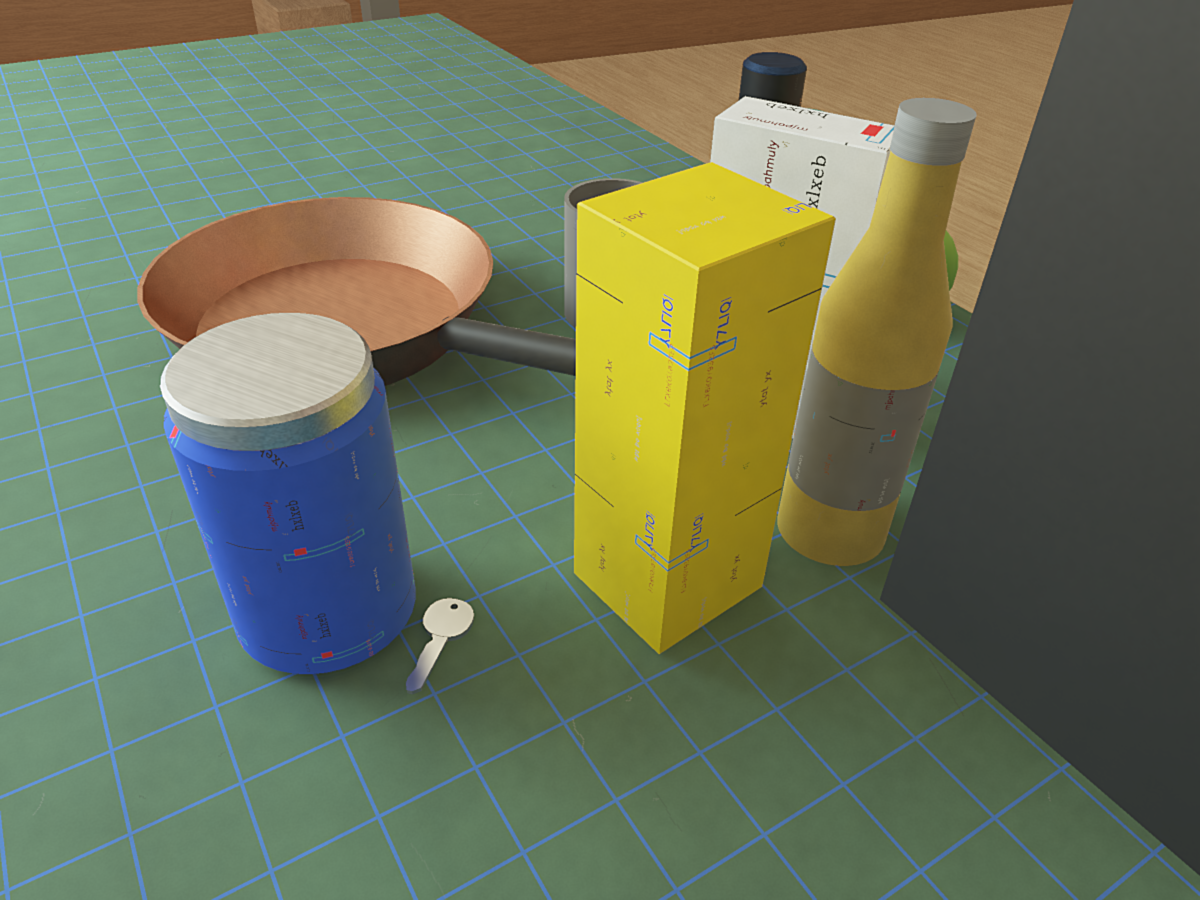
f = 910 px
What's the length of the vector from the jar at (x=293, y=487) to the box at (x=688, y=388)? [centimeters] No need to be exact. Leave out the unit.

16

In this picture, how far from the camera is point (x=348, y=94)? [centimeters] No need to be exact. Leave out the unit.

106

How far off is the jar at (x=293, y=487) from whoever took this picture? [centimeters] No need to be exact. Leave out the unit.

35

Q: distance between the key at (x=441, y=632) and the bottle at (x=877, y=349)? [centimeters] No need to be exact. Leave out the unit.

24

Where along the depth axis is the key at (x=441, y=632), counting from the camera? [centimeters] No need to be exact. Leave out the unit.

44

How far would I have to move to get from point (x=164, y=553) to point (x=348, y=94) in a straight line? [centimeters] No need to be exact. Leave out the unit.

75

